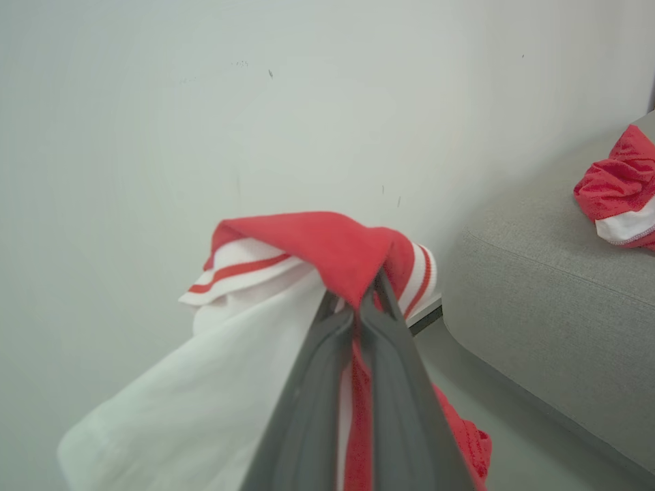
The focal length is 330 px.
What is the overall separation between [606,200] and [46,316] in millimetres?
687

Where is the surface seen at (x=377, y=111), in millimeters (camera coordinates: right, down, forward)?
(81, -216, 538)

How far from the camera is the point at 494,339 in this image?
0.49 m

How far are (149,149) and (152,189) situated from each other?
0.151 ft

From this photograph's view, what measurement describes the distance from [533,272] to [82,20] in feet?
1.93

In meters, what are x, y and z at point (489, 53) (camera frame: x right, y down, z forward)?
(0.308, -0.367, 0.617)

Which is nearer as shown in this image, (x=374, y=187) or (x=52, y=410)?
(x=52, y=410)

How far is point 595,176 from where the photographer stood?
397 millimetres

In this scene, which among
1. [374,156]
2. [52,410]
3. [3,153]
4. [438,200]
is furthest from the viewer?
[438,200]

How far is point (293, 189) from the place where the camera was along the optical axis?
1.657 feet

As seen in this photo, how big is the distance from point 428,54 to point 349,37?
16.0cm

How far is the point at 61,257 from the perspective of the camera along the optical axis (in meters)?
0.38

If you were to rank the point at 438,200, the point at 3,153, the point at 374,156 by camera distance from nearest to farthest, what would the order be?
the point at 3,153 < the point at 374,156 < the point at 438,200

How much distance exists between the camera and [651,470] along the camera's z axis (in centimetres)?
33.8

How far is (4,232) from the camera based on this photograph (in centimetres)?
34.7

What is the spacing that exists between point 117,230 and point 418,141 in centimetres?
49.2

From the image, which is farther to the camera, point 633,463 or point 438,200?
point 438,200

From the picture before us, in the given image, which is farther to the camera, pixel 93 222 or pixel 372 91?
pixel 372 91

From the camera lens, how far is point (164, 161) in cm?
40.4

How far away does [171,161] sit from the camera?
409 millimetres

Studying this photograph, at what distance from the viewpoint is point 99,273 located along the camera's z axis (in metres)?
0.41

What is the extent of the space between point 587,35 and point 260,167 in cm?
88.0

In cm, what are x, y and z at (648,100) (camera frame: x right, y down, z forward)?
(109.0, -49.9, 102.7)
